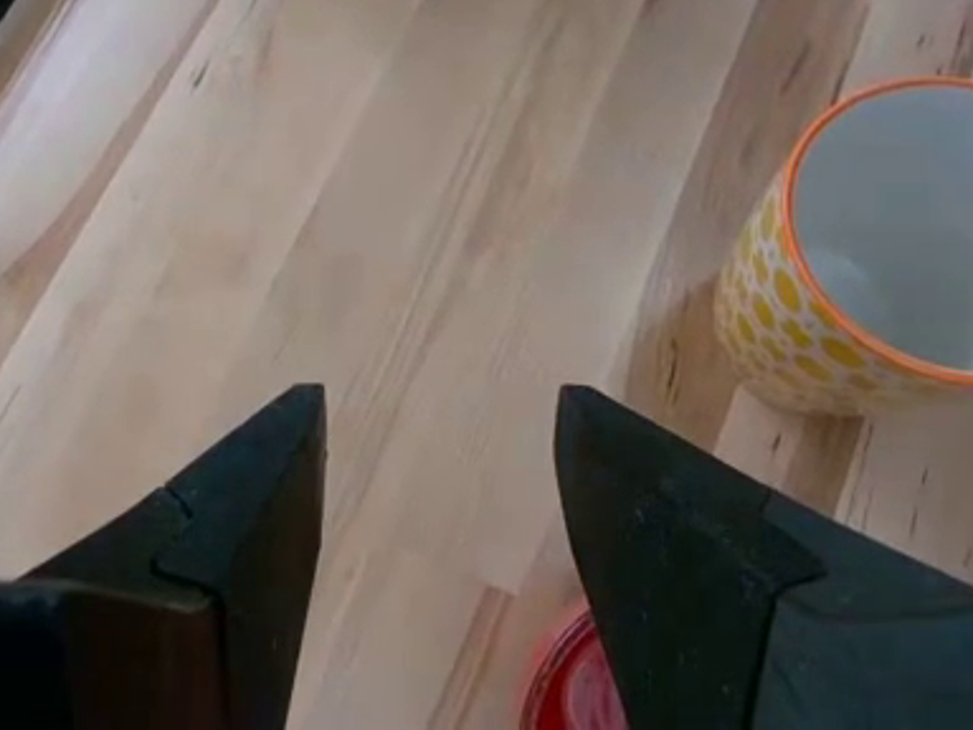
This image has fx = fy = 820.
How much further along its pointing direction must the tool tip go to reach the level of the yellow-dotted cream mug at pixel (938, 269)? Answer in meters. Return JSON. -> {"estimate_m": 0.159}
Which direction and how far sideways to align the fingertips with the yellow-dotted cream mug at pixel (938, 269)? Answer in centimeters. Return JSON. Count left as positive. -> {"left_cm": -17.5}
